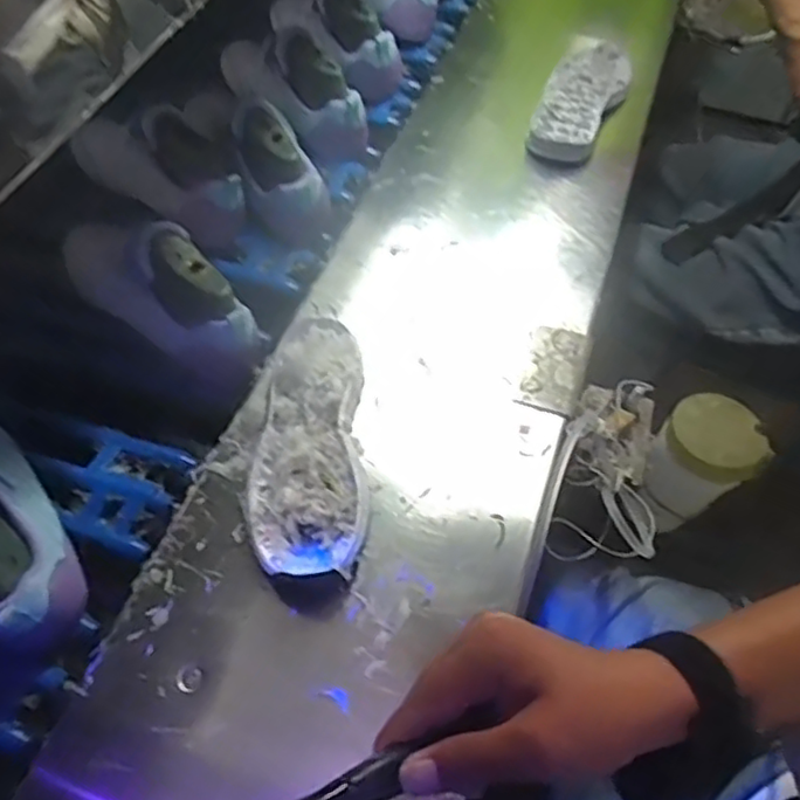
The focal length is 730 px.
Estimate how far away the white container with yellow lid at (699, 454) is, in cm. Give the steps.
Edges: (641, 491), (754, 414)
Actual span ≈ 11.6 cm
Apparent span = sqrt((754 - 641)^2 + (491 - 414)^2) = 137 px
Distance = focal length * actual span / apparent span = 730 * 11.6 / 137 = 61.8 cm
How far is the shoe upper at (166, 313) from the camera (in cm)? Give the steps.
Edges: (70, 230), (262, 360)
Actual span ≈ 19.6 cm
Apparent span = sqrt((262 - 70)^2 + (360 - 230)^2) = 232 px
Distance = focal length * actual span / apparent span = 730 * 19.6 / 232 = 61.7 cm
